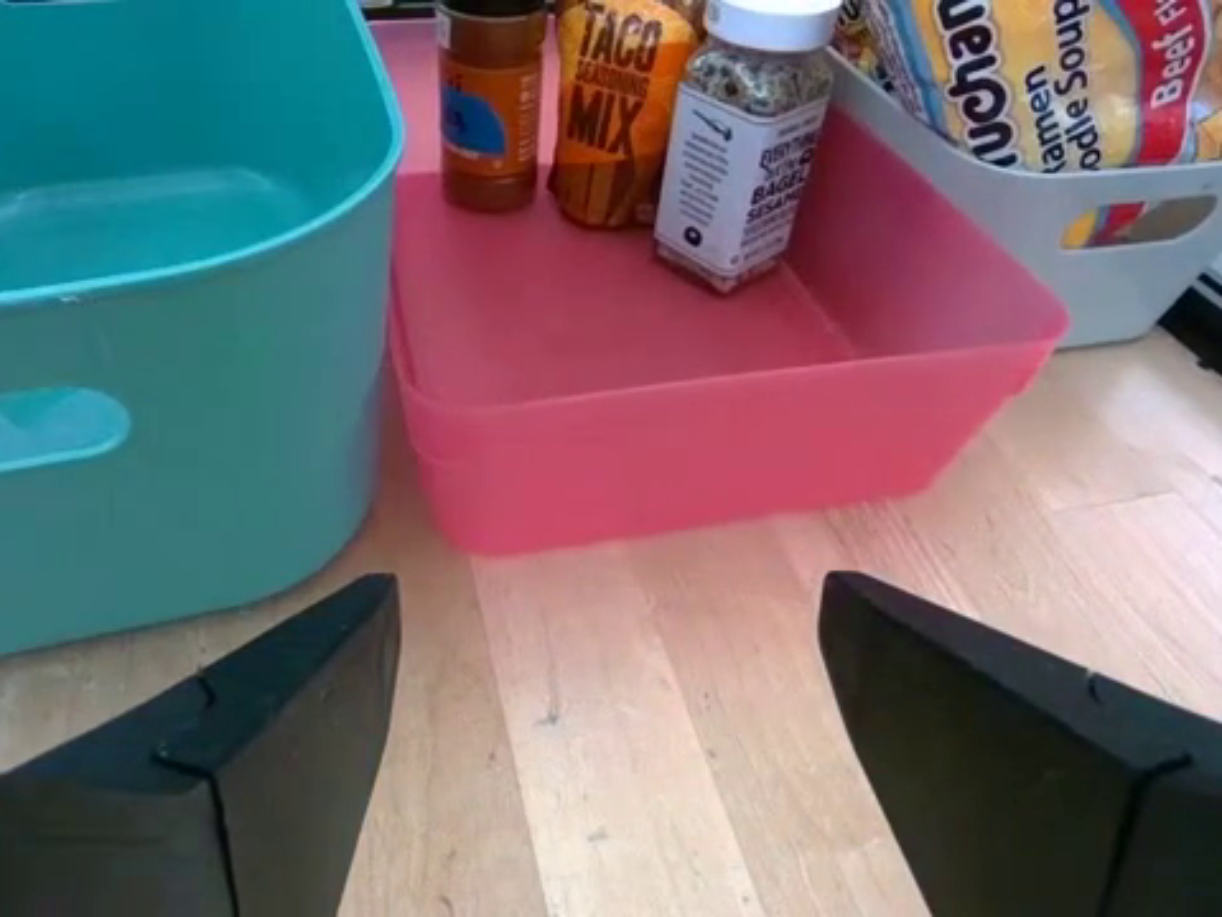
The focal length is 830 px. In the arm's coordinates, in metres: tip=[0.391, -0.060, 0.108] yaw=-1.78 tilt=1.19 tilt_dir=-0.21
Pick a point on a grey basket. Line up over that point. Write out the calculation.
Grey basket: at (1136, 217)
Going straight down, the gripper lands at: (568, 900)
Error right in the picture ≈ 0.192 m
Error up in the picture ≈ 0.189 m
Picture right, in the arm's axes = (cos(yaw), sin(yaw)) = (cos(-1.78), sin(-1.78)) = (-0.208, -0.978)
Picture up, in the arm's axes = (-sin(yaw), cos(yaw)) = (0.978, -0.208)
Move = error right × picture right + error up × picture up = 0.192 × (-0.208, -0.978) + 0.189 × (0.978, -0.208) = (0.145, -0.227) m
Goal = tip + move = (0.391, -0.060) + (0.145, -0.227) = (0.536, -0.287) m
Length of the move = √(0.145² + (-0.227)²) = 0.269 m
Lined up before moving (within 0.02 m)? 0.269 ≥ 0.02, so no
